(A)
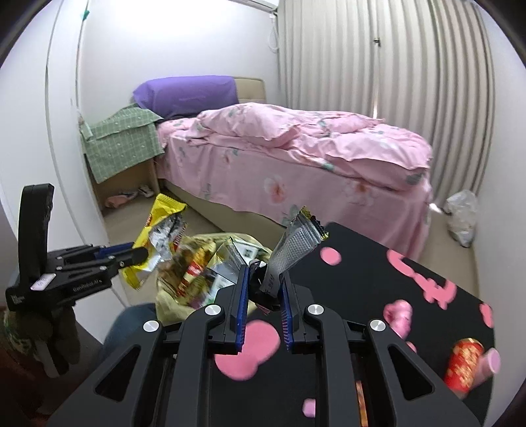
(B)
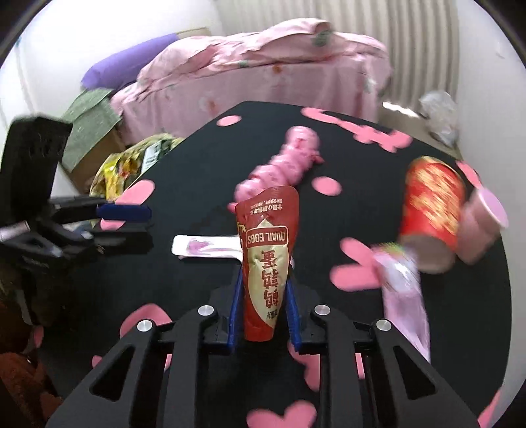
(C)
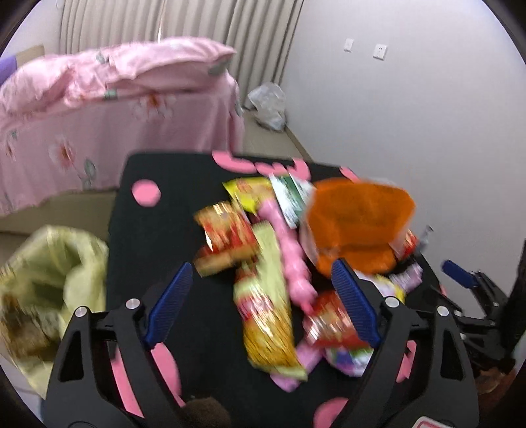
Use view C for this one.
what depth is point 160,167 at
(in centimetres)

About 28.9 cm.

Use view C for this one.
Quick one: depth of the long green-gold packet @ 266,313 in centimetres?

About 14.8 cm.

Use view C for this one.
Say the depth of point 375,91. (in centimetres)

About 77.8 cm.

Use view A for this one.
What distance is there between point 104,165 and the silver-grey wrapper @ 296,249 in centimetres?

About 166.4 cm.

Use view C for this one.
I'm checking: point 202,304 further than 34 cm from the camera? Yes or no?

No.

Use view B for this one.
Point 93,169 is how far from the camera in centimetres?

About 141.4 cm.

